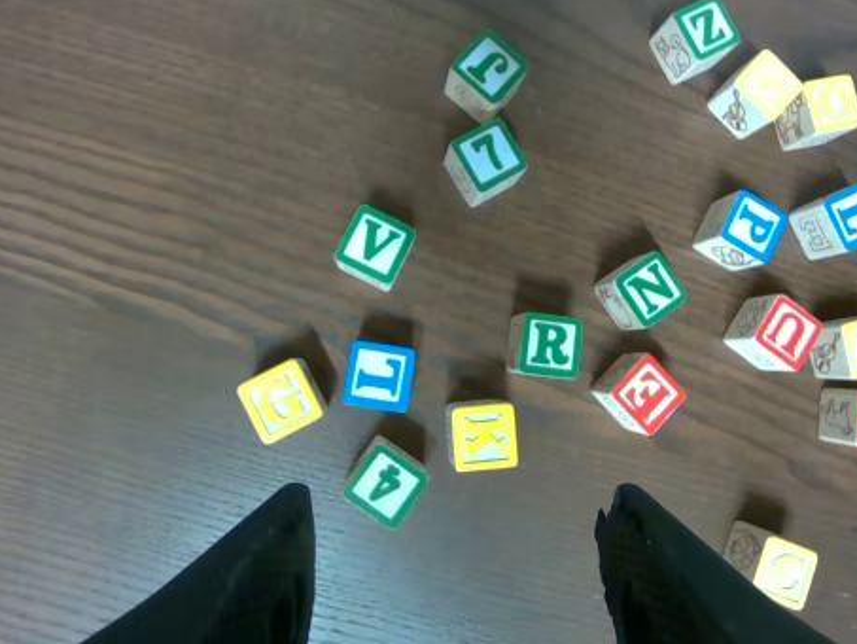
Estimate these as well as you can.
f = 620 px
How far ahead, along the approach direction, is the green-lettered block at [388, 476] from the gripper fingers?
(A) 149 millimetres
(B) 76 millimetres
A
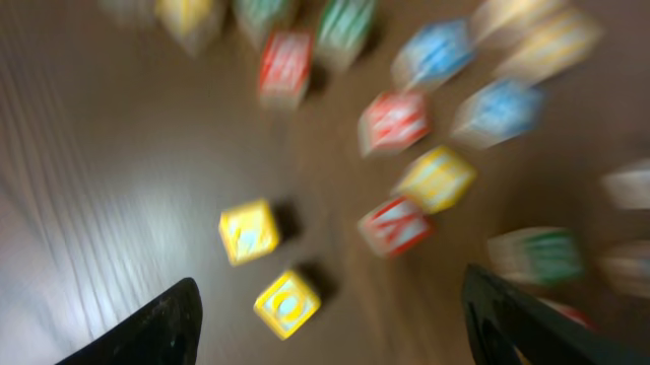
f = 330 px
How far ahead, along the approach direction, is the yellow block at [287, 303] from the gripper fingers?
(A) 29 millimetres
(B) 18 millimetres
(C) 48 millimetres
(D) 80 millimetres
D
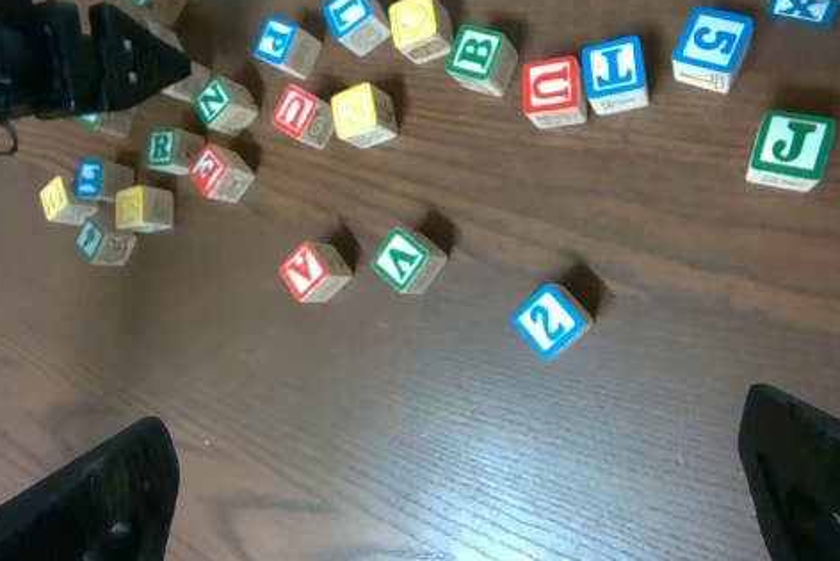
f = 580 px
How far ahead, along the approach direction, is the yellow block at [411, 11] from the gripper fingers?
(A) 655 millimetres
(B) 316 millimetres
B
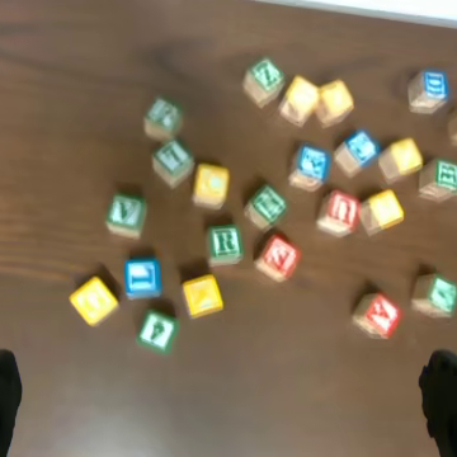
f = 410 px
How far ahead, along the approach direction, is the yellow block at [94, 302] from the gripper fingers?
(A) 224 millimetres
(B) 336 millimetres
A
